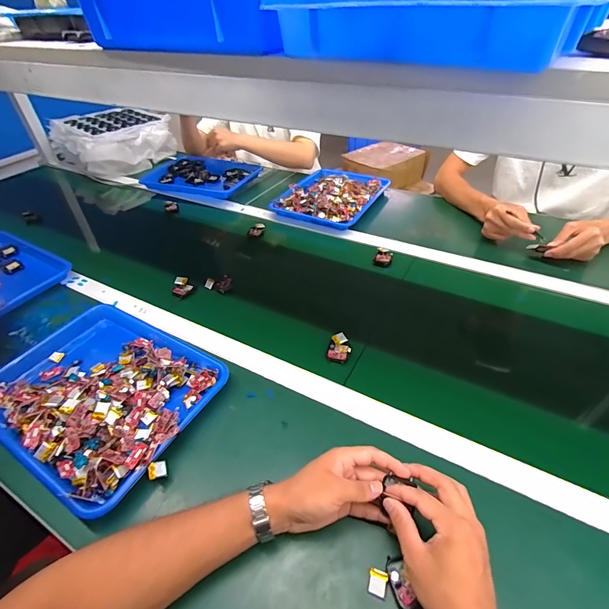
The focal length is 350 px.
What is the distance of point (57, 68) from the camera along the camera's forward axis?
0.42 m

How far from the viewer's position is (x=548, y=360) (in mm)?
968

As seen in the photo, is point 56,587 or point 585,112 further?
point 56,587

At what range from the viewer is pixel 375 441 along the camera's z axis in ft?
1.56

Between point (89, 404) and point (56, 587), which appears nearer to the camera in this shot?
point (56, 587)

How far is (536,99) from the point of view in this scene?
0.23m

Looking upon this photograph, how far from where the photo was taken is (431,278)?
736 mm

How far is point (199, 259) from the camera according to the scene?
1.29 meters

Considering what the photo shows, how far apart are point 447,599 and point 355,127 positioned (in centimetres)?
41.0

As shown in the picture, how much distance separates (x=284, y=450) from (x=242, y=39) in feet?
1.49

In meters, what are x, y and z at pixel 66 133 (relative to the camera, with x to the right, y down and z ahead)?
(-0.797, -0.575, 1.179)

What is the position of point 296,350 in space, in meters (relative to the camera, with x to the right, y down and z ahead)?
(-0.014, 0.077, 0.590)

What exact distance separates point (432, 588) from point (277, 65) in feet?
1.54

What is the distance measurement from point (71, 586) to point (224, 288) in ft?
1.62

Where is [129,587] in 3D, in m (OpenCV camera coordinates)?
(-0.160, 0.259, 0.321)

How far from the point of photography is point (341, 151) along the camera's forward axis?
98.64 inches

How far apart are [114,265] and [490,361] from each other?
1.35 metres

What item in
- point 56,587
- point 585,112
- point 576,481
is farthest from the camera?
point 576,481

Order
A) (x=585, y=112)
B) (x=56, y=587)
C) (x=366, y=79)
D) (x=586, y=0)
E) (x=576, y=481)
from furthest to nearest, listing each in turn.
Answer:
(x=576, y=481), (x=56, y=587), (x=366, y=79), (x=585, y=112), (x=586, y=0)

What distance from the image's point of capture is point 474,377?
1.09m

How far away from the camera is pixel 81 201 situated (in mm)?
1383

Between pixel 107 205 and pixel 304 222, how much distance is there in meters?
0.75

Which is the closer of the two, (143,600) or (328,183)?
(143,600)
